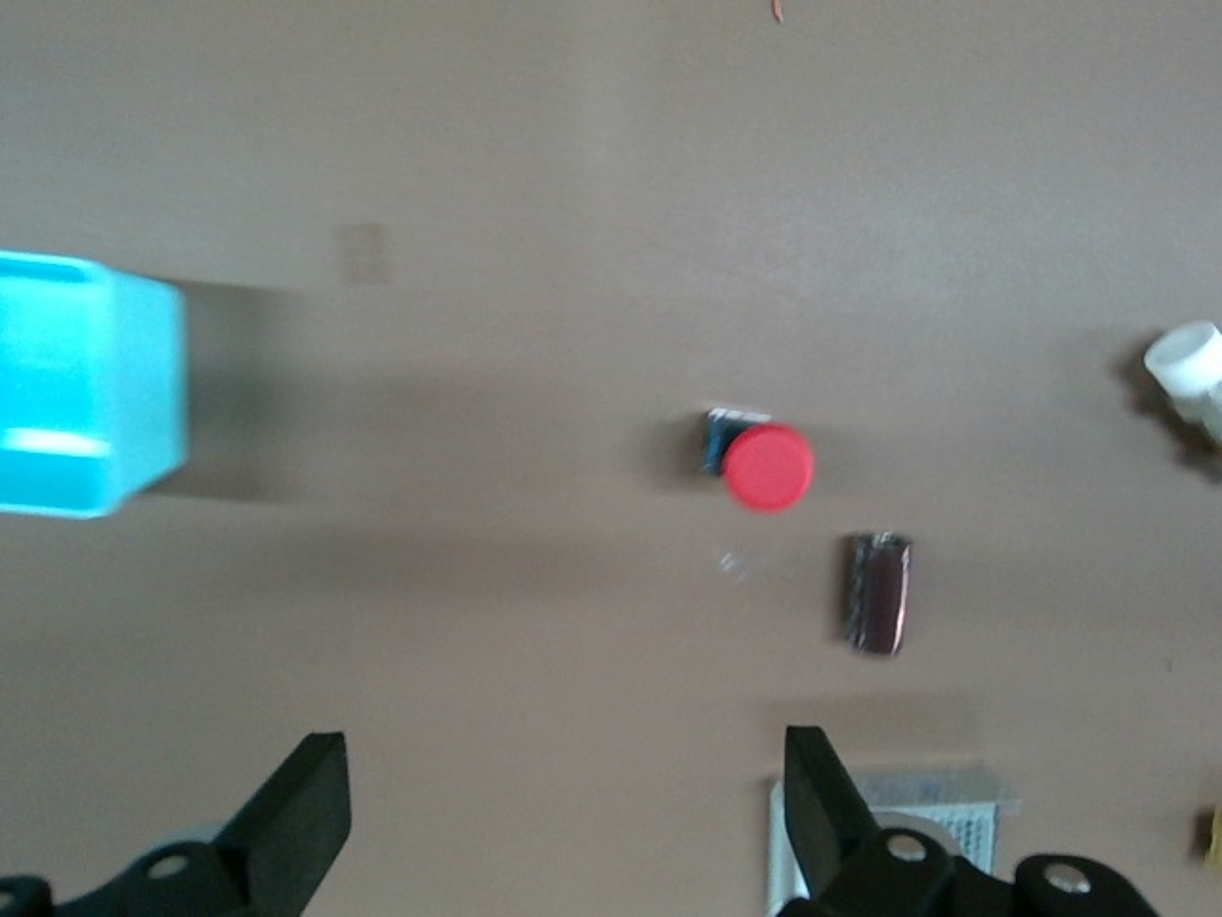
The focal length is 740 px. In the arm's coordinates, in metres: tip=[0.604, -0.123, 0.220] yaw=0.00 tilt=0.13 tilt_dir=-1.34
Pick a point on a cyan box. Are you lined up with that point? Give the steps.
Cyan box: at (111, 425)
Spot straight below the gripper: (584, 492)
Error right in the picture ≈ -0.200 m
Error up in the picture ≈ 0.050 m
Picture right, in the arm's axes = (cos(yaw), sin(yaw)) = (cos(0.00), sin(0.00)) = (1.000, 0.000)
Picture up, in the arm's axes = (-sin(yaw), cos(yaw)) = (0.000, 1.000)
Move = error right * picture right + error up * picture up = -0.200 * (1.000, 0.000) + 0.050 * (0.000, 1.000) = (-0.200, 0.050) m
Target = tip + move = (0.604, -0.123) + (-0.200, 0.050) = (0.404, -0.073) m
Length of the move = sqrt((-0.200)^2 + 0.050^2) = 0.206 m
Lined up (within 0.02 m)? 0.206 >= 0.02, so no
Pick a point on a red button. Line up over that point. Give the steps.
Red button: at (770, 459)
Spot straight below the gripper: (584, 492)
Error right in the picture ≈ 0.081 m
Error up in the picture ≈ 0.031 m
Picture right, in the arm's axes = (cos(yaw), sin(yaw)) = (cos(0.00), sin(0.00)) = (1.000, 0.000)
Picture up, in the arm's axes = (-sin(yaw), cos(yaw)) = (0.000, 1.000)
Move = error right * picture right + error up * picture up = 0.081 * (1.000, 0.000) + 0.031 * (0.000, 1.000) = (0.081, 0.031) m
Target = tip + move = (0.604, -0.123) + (0.081, 0.031) = (0.685, -0.092) m
Length of the move = sqrt(0.081^2 + 0.031^2) = 0.087 m
Lined up already (within 0.02 m)? 0.087 >= 0.02, so no
